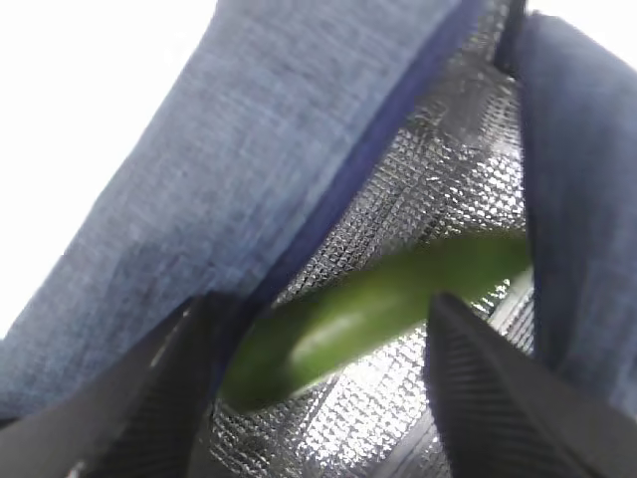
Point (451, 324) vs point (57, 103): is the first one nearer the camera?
yep
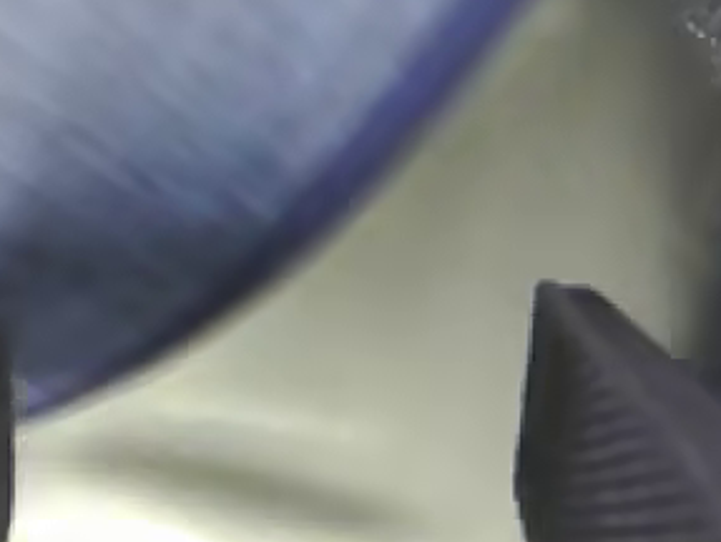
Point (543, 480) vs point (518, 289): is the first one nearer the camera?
yep
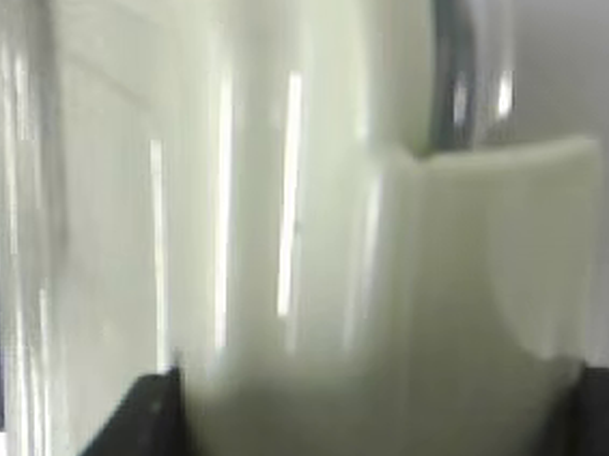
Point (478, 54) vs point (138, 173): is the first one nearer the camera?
yep
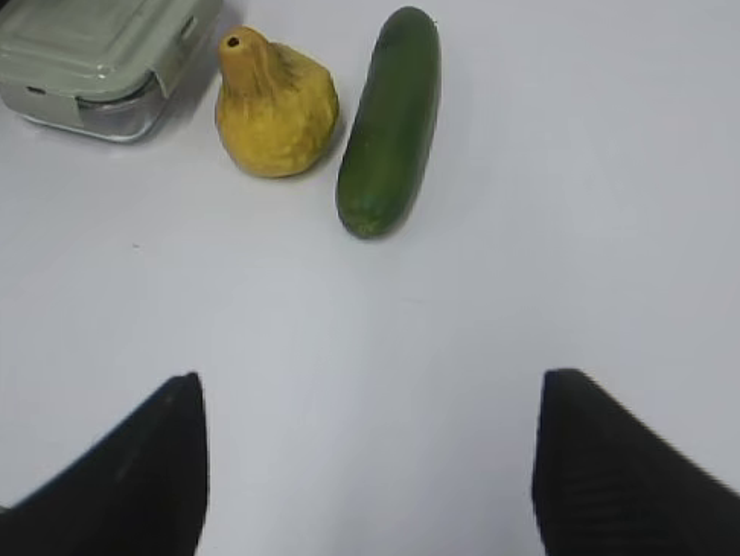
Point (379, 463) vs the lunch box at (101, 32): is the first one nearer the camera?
yep
